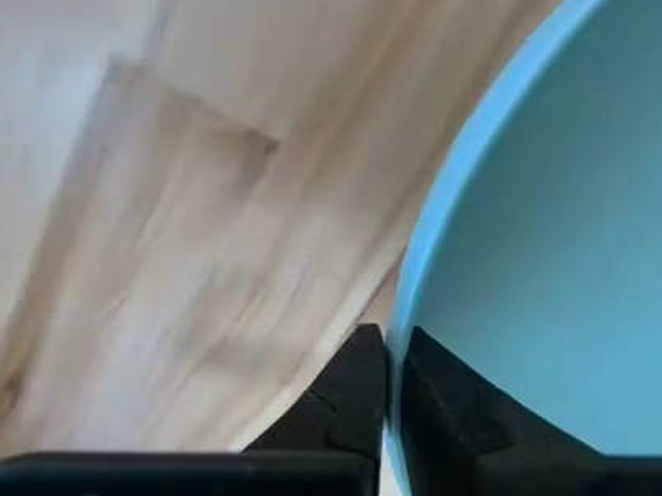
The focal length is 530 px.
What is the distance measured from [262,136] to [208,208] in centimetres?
2.4

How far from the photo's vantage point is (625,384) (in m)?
0.136

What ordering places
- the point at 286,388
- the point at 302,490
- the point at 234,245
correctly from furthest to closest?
the point at 286,388 → the point at 234,245 → the point at 302,490

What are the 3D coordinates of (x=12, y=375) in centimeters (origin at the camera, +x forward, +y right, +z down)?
(16.2, -9.7, 3.9)

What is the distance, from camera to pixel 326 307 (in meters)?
0.157

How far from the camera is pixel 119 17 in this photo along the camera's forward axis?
12.1cm

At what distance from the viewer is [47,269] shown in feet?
0.482

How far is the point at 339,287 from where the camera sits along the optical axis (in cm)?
15.5

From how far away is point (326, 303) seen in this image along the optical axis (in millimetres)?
157

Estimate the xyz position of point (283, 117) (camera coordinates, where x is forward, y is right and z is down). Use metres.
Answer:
(0.132, -0.012, -0.033)

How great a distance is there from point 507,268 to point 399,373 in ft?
0.126

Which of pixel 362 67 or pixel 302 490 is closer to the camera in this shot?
pixel 302 490

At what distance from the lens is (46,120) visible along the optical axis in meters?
0.129

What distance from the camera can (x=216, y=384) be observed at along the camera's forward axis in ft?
0.550

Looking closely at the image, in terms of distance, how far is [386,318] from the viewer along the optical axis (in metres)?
0.160

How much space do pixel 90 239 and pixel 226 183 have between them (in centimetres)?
4.1

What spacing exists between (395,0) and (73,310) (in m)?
0.121

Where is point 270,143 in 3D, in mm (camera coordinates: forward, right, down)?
(135, -15, -27)

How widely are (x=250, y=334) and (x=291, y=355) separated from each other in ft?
0.049

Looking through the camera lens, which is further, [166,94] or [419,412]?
[166,94]

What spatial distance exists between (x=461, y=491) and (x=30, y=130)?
0.126m

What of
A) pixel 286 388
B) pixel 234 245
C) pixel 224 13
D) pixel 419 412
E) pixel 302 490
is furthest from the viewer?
pixel 286 388

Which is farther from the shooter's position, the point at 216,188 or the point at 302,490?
the point at 216,188
